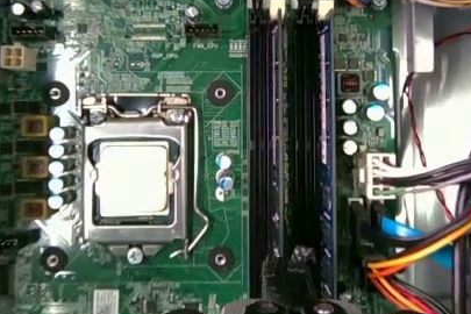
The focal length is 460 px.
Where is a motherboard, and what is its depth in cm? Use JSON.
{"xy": [108, 152], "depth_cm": 20.3}
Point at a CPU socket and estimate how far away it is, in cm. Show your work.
Location: (138, 136)
Edge pixels: (139, 95), (139, 244)
Size in pixels = 244 - 95 = 149 px
Real size ≈ 6.6 cm
Distance = focal length × real size / size in pixels = 460 × 6.6 / 149 = 20.4 cm
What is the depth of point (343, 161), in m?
0.211
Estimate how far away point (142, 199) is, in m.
0.203
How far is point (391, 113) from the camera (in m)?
0.213
